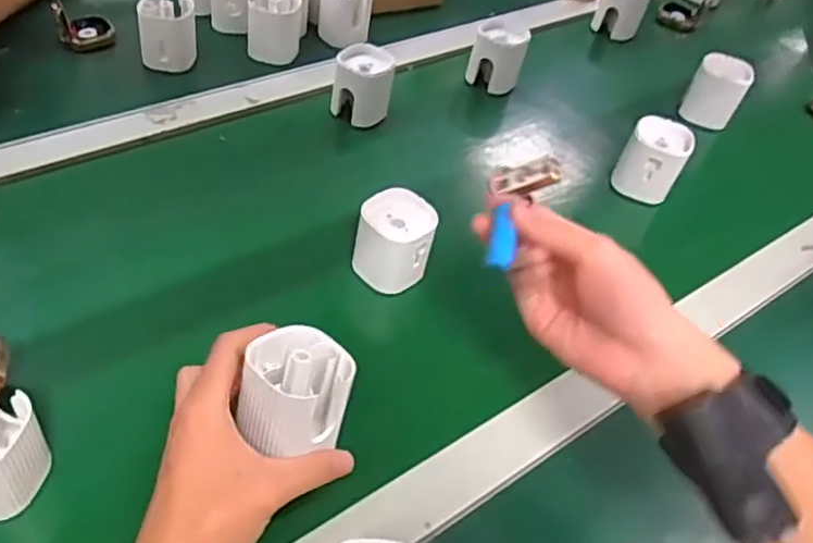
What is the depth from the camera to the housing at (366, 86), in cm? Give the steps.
Opposite edges: (362, 43), (362, 129)
Real size across the line of sight ≈ 9.1 cm
Apparent size = 129 - 43 = 86 px
Focal length ≈ 690 px
Distance from the camera = focal length * real size / apparent size = 690 * 9.1 / 86 = 73.0 cm
